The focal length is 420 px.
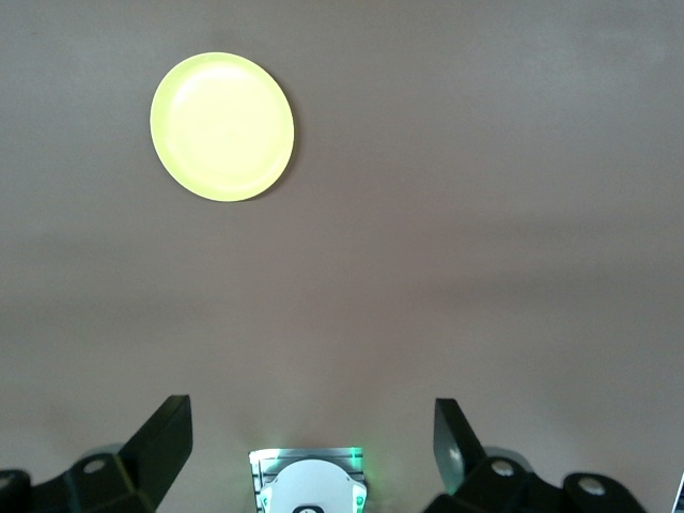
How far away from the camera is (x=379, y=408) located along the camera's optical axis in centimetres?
69.1

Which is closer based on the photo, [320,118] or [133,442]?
[133,442]

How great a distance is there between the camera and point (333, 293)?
2.056 feet

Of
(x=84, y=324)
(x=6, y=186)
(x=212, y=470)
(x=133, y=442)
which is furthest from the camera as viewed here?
(x=212, y=470)

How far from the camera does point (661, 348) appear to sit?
65.9cm

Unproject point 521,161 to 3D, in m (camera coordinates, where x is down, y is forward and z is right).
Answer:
(-0.133, 0.569, 0.244)

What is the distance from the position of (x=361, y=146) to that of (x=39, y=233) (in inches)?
18.97

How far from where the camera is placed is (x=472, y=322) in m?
0.64

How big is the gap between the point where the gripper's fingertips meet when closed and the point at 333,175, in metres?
0.45

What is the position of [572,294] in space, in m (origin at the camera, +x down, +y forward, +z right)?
(0.056, 0.630, 0.349)

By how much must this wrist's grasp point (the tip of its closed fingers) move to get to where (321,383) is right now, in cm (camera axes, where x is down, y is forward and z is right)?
(14.4, 51.1, -2.8)

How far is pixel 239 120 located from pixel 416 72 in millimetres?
239

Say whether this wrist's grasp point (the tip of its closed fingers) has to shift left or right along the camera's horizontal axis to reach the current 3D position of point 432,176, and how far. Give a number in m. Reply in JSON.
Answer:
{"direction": "right", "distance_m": 0.132}

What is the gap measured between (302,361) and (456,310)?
0.26 meters

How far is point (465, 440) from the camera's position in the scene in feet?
0.38

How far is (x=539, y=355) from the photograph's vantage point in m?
0.66

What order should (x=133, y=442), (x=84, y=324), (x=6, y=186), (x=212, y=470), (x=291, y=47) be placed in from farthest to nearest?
(x=212, y=470) → (x=84, y=324) → (x=6, y=186) → (x=291, y=47) → (x=133, y=442)

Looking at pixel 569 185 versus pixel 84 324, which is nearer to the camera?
pixel 569 185

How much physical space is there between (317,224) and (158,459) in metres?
0.48

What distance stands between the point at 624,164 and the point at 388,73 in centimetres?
35.2

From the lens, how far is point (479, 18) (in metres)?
0.52

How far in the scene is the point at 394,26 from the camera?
0.52 metres

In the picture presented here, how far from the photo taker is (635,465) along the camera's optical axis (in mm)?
731

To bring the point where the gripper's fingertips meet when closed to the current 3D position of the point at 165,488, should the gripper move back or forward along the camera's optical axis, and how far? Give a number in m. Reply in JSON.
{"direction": "back", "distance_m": 0.036}

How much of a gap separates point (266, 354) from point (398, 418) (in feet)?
0.81

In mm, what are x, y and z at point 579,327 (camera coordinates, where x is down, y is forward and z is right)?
(109, 647, 370)
